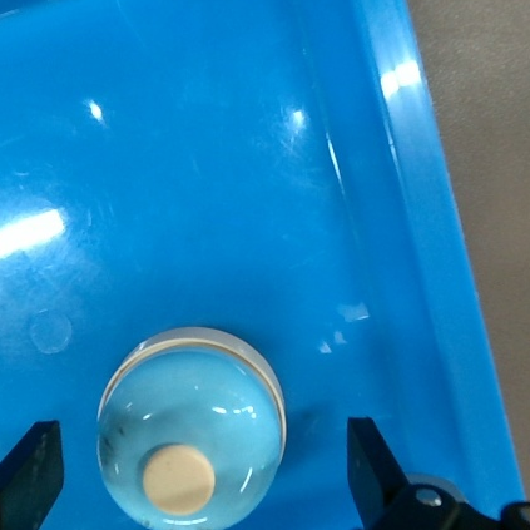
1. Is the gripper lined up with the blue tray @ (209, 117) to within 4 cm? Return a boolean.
False
